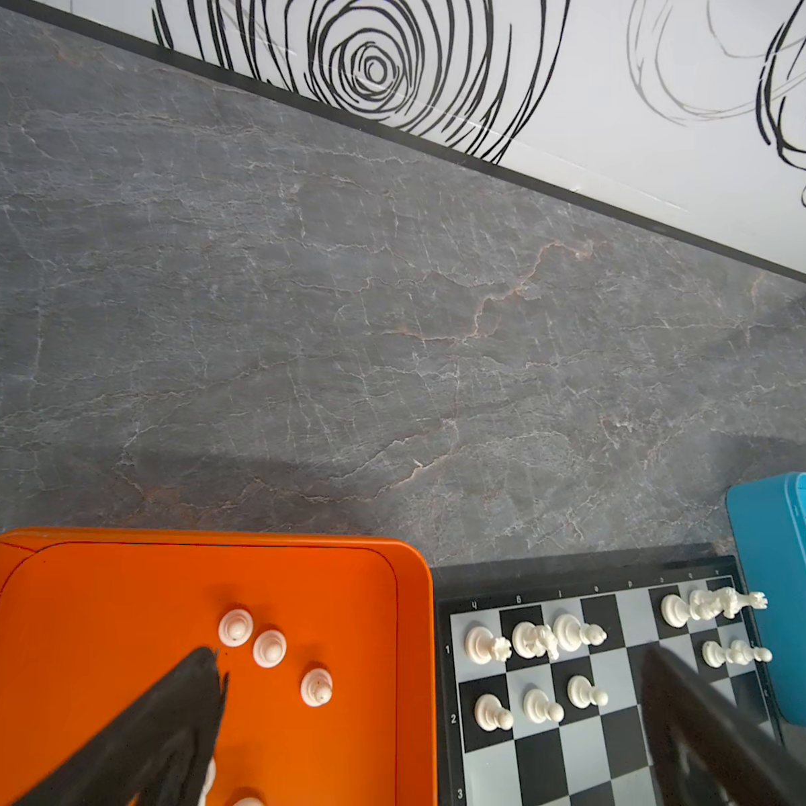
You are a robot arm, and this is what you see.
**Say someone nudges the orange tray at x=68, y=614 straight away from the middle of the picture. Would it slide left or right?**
left

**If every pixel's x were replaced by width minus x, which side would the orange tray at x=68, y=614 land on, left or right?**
right

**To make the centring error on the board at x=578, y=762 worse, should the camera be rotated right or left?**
left

